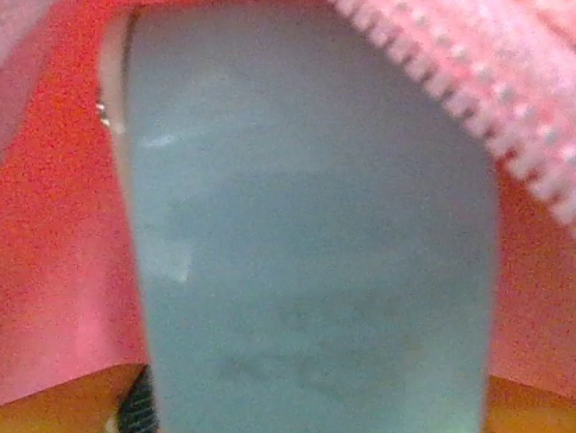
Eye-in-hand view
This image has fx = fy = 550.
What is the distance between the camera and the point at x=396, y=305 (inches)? Its depth is about 2.5 inches.
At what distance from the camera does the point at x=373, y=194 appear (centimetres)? Its depth is about 6.2 centimetres.
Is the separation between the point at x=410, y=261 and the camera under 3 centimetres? No
